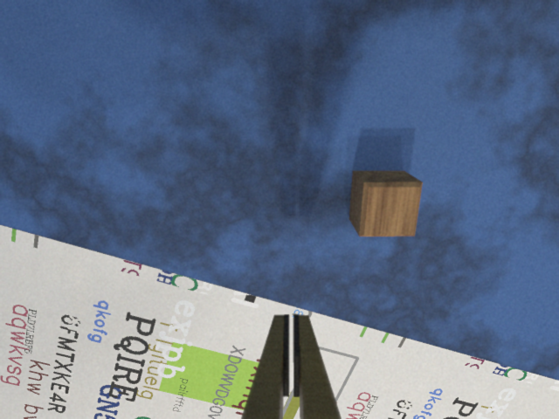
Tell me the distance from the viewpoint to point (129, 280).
12.1cm
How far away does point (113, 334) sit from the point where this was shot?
12.9cm
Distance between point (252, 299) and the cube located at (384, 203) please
6.0cm
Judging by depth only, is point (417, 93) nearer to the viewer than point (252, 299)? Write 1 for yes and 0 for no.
1
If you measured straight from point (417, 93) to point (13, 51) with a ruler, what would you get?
11.8cm
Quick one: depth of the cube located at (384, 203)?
9.5cm
